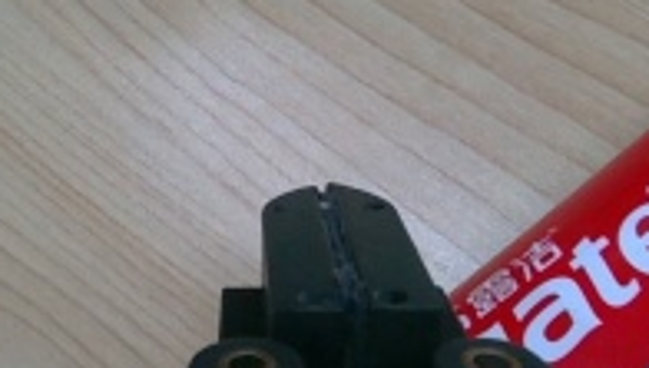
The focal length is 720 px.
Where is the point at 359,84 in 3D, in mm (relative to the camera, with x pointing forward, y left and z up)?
(156, -7, 21)

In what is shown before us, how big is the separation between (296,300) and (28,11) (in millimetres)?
135

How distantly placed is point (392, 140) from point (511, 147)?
2.3cm

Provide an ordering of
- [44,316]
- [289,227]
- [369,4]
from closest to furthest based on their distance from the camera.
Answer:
[289,227] < [44,316] < [369,4]

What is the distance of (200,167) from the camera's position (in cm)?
15.2

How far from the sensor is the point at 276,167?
0.150m

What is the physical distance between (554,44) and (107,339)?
4.29 inches

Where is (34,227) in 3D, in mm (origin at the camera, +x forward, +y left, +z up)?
(150, 62, -9)

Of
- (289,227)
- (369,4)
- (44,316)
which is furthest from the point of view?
(369,4)

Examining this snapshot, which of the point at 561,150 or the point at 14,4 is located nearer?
the point at 561,150

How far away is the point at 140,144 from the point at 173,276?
1.28 inches

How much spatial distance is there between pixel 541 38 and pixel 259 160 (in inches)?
2.53

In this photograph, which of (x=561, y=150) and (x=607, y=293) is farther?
(x=561, y=150)

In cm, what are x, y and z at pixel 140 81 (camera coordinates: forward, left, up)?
(16.3, 4.2, 2.4)

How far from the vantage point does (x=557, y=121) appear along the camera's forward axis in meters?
0.147

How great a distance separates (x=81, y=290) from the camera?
142 mm

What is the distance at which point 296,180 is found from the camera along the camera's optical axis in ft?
0.485

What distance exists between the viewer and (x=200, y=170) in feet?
0.497

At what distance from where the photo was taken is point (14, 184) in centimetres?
15.5

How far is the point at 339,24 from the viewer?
0.536 ft

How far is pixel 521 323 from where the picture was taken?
0.323ft

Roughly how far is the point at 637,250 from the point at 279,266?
1.99 inches

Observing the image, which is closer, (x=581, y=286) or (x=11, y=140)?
(x=581, y=286)
